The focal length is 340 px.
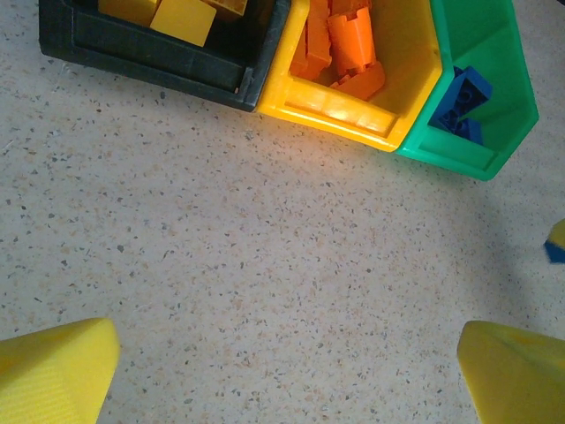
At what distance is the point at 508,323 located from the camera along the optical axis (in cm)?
32.6

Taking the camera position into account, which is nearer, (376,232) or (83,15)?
(83,15)

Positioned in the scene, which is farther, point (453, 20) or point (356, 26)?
point (453, 20)

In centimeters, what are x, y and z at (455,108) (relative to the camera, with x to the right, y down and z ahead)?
(16.5, -9.8, 32.4)

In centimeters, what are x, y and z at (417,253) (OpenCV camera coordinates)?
(11.6, 3.7, 29.6)

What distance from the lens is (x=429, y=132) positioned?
0.274 metres

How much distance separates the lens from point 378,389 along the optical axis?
244mm

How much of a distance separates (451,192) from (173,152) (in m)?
0.267

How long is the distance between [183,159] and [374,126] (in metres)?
0.140

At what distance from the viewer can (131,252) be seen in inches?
7.69

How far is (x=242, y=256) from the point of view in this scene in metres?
0.224

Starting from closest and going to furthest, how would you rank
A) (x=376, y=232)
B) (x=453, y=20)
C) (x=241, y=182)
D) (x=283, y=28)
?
1. (x=283, y=28)
2. (x=241, y=182)
3. (x=376, y=232)
4. (x=453, y=20)

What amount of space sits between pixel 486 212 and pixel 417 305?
0.492ft

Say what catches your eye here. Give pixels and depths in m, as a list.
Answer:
- black bin (132, 53): 0.189 m

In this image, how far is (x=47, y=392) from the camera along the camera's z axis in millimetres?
67

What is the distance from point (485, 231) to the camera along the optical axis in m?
0.348

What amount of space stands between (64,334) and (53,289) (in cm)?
11.6

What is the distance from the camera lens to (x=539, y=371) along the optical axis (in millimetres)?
66
